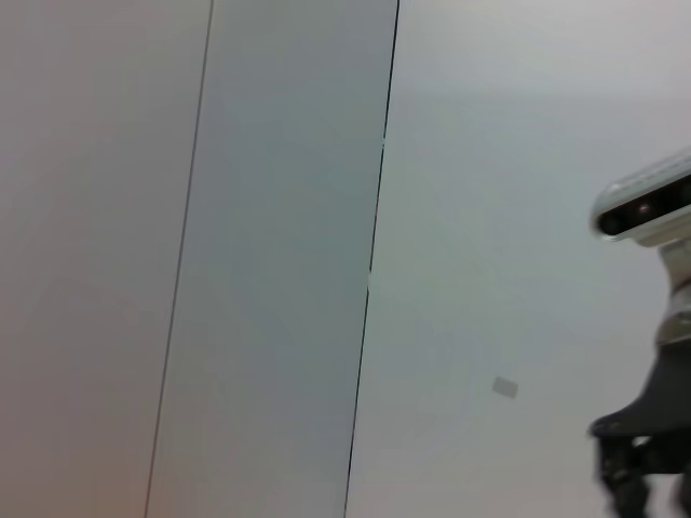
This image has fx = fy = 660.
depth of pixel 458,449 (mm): 856
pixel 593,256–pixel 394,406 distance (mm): 322
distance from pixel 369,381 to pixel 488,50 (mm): 482
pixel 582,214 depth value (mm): 831
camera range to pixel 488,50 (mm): 901
